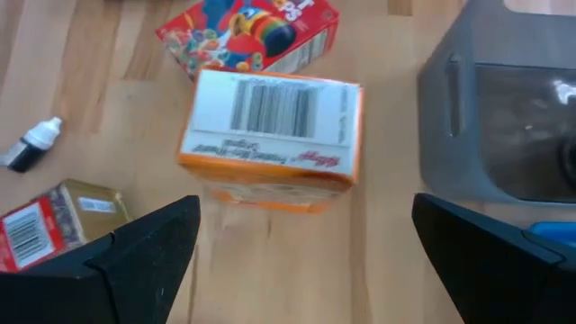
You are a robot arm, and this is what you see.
The left-right offset of the orange box at (271,140) with respect to the end effector is 1.6 cm left.
Centering the claw on the grey bin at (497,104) means moving it 17.0 cm right and 1.3 cm up.
The gripper-frame move from the fingertips to the red cereal box at (235,35) is 4.7 cm left, 6.6 cm up and 13.3 cm forward.
